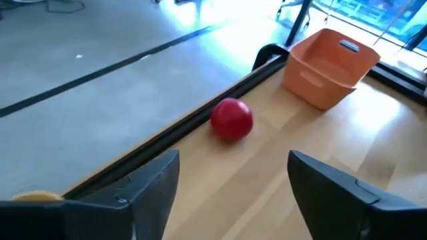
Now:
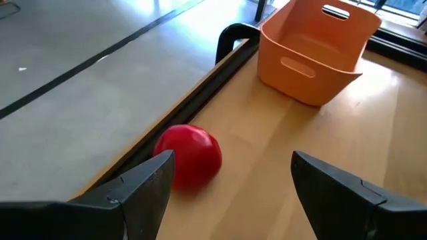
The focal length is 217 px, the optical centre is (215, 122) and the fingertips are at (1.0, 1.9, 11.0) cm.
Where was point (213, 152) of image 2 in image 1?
[249, 118]
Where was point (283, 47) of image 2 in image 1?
[303, 64]
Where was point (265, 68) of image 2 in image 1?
[289, 77]
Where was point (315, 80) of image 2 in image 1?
[323, 89]
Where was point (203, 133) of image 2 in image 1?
[245, 105]
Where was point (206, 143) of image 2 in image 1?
[246, 111]
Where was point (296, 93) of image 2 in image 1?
[308, 98]
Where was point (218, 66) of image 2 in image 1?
[256, 71]
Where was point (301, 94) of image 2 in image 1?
[312, 99]
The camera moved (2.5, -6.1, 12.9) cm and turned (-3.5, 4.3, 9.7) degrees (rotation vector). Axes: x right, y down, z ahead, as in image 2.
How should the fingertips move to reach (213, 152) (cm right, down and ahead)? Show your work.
Match in image 1: (249, 118)
Lens distortion: small
Corrected for the turn = (249, 118) rotated by (3.5, -4.3, -9.7) degrees = (230, 101)
Shift in y = 101 - 152 = -51 px
Pixels from centre = 101 - 122 = -21 px
Depth = (focal length * move down - pixels from centre * move ahead) / shift = (217 * (-6.1) - (-21) * 12.9) / (-51) = (-1323.7 - (-270.9)) / (-51) = -1052.8 / (-51) = 20.6 cm
Right of the camera = (x - centre x) * depth / focal length = (213 - 215) * 20.6 / 217 = -0.2 cm
Down from the camera = (y - centre y) * depth / focal length = (152 - 122) * 20.6 / 217 = 2.8 cm
Offset = (right, down, depth) - fingertips = (-0.2, 2.8, 20.6) - (1.0, 1.9, 11.0) = (-1.2, 0.9, 9.6) cm
Between the fingers? no
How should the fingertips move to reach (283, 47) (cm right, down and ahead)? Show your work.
Match in image 1: (303, 64)
Lens distortion: small
Corrected for the turn = (303, 64) rotated by (3.5, -4.3, -9.7) degrees = (274, 39)
Shift in x = 274 - 283 = -9 px, too small to triangulate
Depth by eye: about 26.9 cm
Right of the camera = (x - centre x) * depth / focal length = (283 - 215) * 26.9 / 217 = 8.4 cm
Down from the camera = (y - centre y) * depth / focal length = (47 - 122) * 26.9 / 217 = -9.3 cm
Offset = (right, down, depth) - fingertips = (8.4, -9.3, 26.9) - (1.0, 1.9, 11.0) = (7.4, -11.2, 15.9) cm
Between the fingers? no
